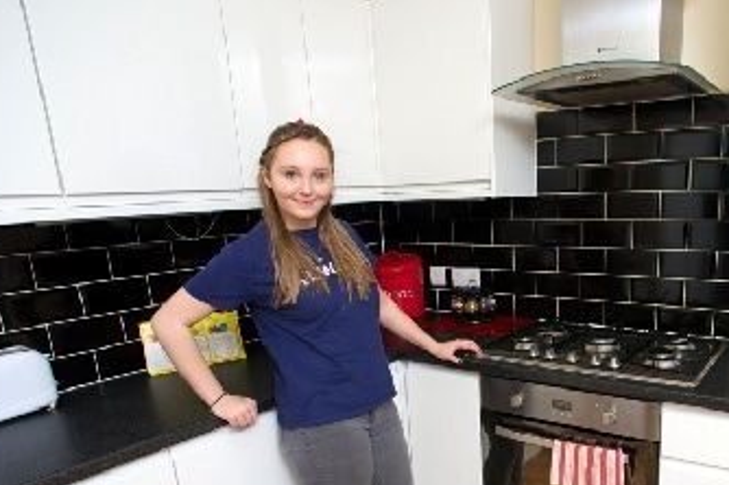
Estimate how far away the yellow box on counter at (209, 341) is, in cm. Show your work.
Endpoints: (142, 350), (240, 332)
Actual span ≈ 32.9 cm
Span in the image = √((240 − 142)² + (350 − 332)²) = 100 px
Focal length ≈ 550 px
Distance from the camera = focal length × actual span / span in the image = 550 × 32.9 / 100 = 180.9 cm
